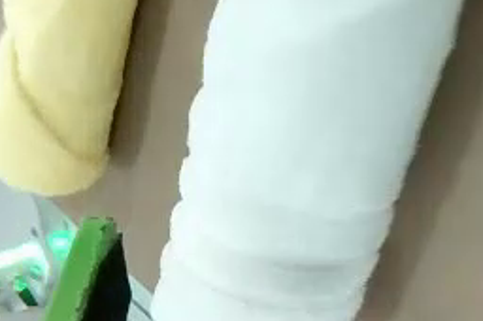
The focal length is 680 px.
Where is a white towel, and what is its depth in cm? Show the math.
Location: (327, 108)
Endpoints: (203, 77), (419, 136)
Span in pixels = sqrt((419 - 203)^2 + (136 - 77)^2) = 224 px
Real span: about 8.0 cm
Depth = focal length * real span / span in pixels = 680 * 8.0 / 224 = 24.3 cm
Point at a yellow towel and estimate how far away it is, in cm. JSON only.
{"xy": [76, 31], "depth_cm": 32.6}
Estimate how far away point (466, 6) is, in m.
0.258
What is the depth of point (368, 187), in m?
0.237
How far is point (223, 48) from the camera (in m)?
0.235
